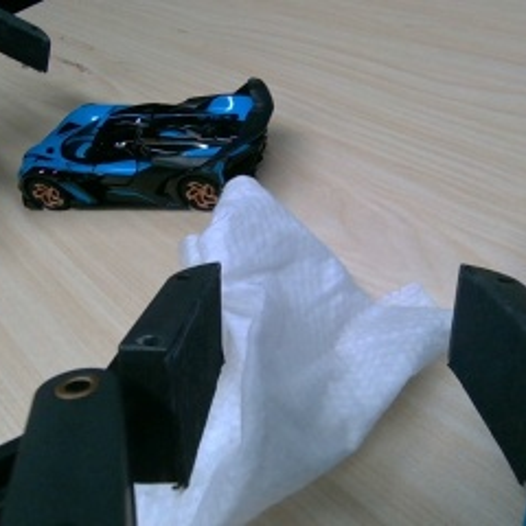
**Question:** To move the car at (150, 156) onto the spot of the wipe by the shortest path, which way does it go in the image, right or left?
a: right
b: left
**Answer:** a

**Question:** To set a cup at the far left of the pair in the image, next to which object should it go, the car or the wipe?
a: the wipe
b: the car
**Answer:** b

